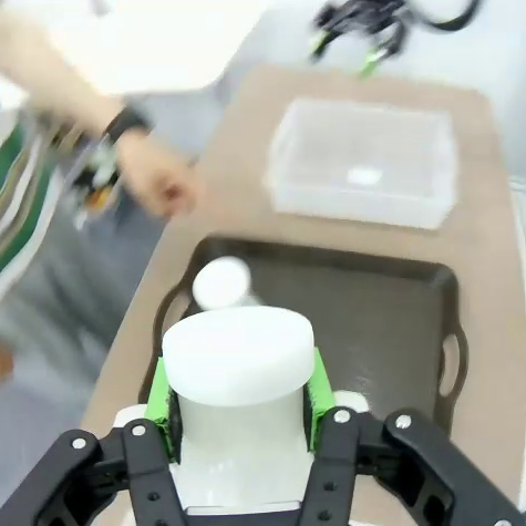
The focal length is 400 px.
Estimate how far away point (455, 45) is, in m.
1.108
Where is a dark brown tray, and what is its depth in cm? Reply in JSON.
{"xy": [382, 312], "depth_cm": 52.2}
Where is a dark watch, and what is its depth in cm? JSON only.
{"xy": [129, 119], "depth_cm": 47.2}
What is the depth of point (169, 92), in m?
0.968
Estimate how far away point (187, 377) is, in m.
0.114
